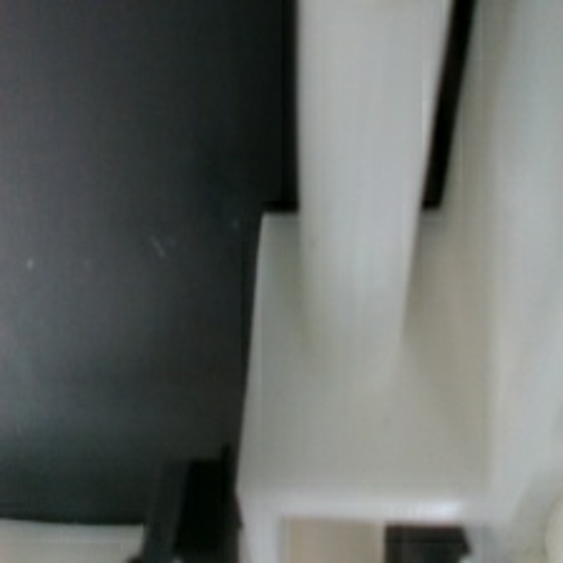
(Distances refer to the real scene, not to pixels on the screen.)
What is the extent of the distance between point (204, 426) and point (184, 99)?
0.05 meters

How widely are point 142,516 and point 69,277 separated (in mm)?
60

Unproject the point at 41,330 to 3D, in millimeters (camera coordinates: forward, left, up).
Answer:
(90, 55, -7)

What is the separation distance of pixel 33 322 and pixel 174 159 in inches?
1.80

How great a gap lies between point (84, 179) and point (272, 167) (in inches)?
1.36

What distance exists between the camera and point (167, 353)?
92mm

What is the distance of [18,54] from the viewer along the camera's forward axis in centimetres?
6.3

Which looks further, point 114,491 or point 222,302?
point 114,491

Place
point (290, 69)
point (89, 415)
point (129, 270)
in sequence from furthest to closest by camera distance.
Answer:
1. point (89, 415)
2. point (129, 270)
3. point (290, 69)

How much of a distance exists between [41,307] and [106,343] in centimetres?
1.4

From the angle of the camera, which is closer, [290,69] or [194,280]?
[290,69]

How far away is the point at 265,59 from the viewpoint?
6.1cm

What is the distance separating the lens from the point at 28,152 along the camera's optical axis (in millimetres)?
70

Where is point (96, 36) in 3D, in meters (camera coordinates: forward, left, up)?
(0.061, 0.029, 0.021)

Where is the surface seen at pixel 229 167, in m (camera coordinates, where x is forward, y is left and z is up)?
(0.069, 0.010, 0.011)

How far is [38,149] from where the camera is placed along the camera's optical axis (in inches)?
2.75

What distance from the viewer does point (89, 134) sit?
68mm

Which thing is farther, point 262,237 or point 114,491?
point 114,491

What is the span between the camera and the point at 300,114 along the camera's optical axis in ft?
0.21

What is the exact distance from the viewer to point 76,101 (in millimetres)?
66

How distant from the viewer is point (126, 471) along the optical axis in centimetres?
11.4

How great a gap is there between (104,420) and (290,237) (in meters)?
0.06

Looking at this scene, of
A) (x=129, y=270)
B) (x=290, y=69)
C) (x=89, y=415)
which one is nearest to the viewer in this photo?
(x=290, y=69)
